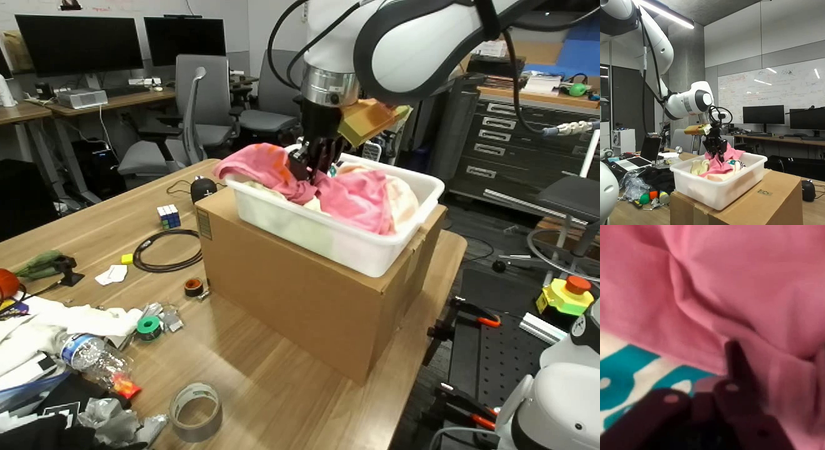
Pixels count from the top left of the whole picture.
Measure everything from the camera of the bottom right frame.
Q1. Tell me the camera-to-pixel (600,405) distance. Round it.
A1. 18 centimeters

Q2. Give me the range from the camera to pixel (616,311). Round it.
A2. 15 centimeters

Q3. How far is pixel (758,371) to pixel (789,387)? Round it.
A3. 1 centimeter

